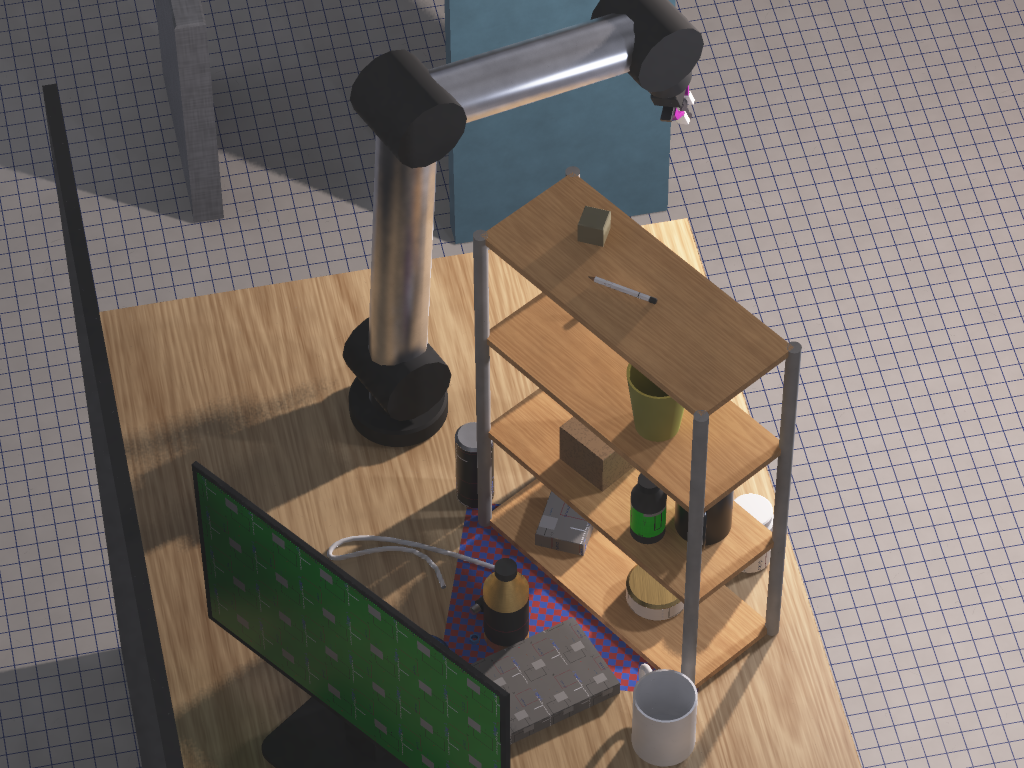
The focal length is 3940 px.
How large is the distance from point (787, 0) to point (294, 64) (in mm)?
918

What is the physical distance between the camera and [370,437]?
5.528m

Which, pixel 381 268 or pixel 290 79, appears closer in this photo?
pixel 381 268

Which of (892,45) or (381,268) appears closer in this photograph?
(381,268)

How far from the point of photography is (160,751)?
15.743 feet

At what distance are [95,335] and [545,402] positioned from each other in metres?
0.642

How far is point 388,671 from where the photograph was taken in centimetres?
495.9

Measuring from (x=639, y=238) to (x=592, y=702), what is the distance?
2.181 feet

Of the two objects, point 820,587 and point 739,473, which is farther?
point 820,587

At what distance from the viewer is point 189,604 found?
5360mm

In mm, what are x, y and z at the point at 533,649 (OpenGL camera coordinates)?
(29, -356, -5281)

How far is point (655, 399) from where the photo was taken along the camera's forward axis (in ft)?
16.196

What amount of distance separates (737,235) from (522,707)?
185.4 centimetres

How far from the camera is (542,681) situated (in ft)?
17.217

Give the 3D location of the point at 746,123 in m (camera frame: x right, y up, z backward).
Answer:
(0.421, 0.468, -7.069)

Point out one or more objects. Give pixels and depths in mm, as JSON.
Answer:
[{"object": "box", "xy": [562, 528], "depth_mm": 5391}, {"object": "bottle", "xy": [647, 512], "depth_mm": 5109}]

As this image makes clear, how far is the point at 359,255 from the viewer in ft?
22.554

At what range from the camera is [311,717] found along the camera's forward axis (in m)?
5.229
